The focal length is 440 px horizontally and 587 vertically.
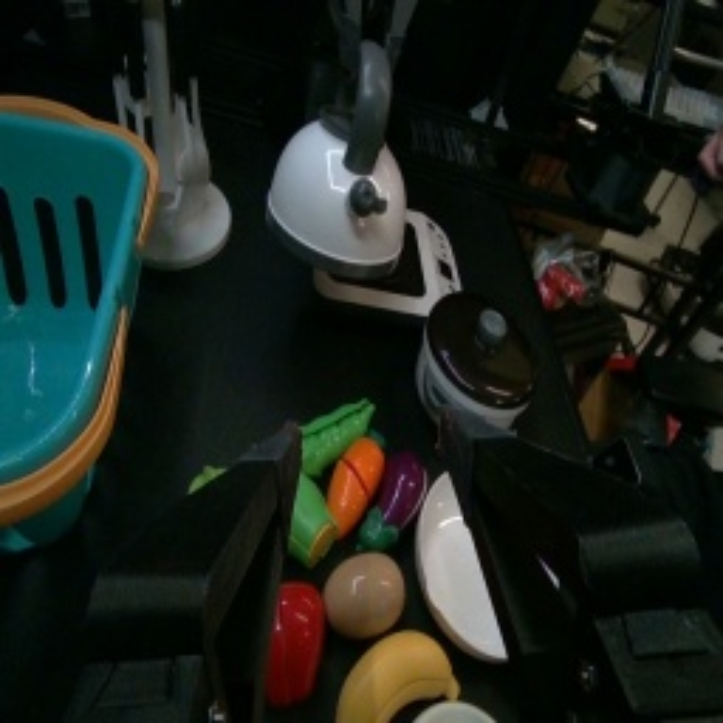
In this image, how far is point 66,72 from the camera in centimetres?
62.8

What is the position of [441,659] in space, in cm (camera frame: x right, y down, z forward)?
(5.5, 15.4, 30.7)

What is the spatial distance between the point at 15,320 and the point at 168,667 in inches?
16.71

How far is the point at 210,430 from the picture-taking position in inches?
15.14

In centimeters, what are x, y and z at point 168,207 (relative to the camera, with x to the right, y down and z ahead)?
(-20.6, -12.5, 46.7)

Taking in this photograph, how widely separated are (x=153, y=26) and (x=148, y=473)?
285 millimetres

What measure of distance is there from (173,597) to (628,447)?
19.41 inches

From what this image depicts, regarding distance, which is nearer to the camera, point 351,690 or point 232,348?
point 351,690

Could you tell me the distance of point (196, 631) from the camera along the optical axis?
6.8cm

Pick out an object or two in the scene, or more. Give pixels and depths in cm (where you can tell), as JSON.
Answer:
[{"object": "dark-lidded pot", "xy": [478, 365], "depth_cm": 41.4}, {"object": "teapot", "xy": [345, 196]}]

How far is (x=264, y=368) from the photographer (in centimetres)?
43.2

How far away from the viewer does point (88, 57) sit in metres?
0.643

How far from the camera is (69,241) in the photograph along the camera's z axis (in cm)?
37.5

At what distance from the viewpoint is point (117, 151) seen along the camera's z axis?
34.6 cm

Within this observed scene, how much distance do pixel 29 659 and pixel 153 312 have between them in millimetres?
240

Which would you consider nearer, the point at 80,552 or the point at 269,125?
the point at 80,552

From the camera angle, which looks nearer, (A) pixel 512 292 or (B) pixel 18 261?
(B) pixel 18 261

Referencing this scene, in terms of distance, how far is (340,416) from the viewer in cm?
39.3
